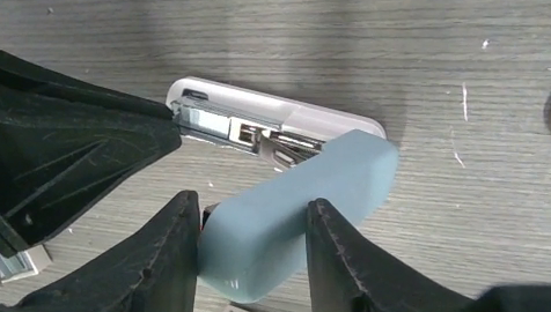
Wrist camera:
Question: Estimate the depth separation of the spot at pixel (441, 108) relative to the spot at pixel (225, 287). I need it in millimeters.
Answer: By about 83 millimetres.

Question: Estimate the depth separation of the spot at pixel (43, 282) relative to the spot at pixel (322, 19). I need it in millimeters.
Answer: By about 109 millimetres.

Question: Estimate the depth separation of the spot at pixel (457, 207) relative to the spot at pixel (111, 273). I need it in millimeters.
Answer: By about 144 millimetres.

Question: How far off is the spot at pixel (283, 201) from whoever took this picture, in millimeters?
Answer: That's 143 millimetres.

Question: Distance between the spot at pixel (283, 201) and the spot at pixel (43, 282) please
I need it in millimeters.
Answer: Roughly 250 millimetres in a straight line.

